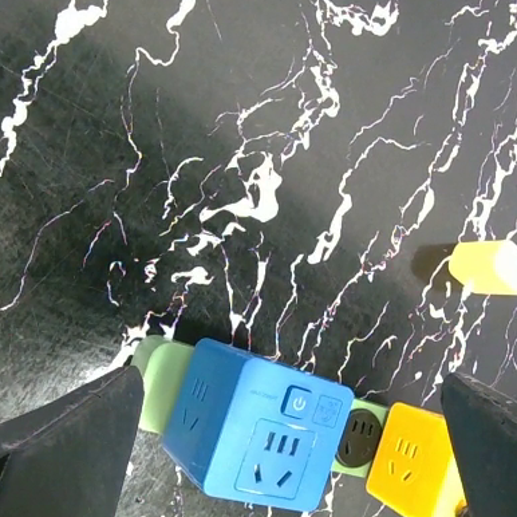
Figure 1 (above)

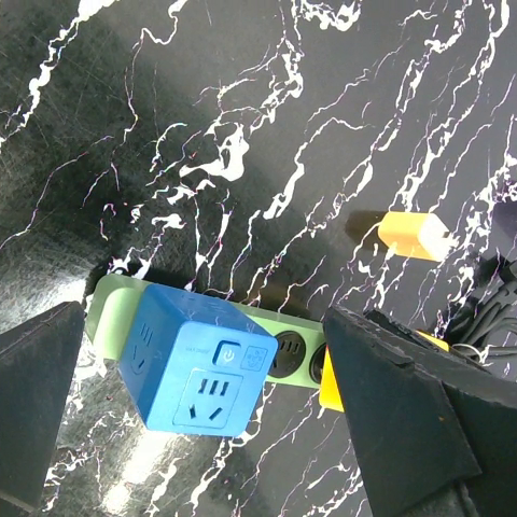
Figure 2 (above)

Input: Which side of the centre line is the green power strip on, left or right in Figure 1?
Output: Left
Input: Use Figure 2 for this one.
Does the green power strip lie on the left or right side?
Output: Left
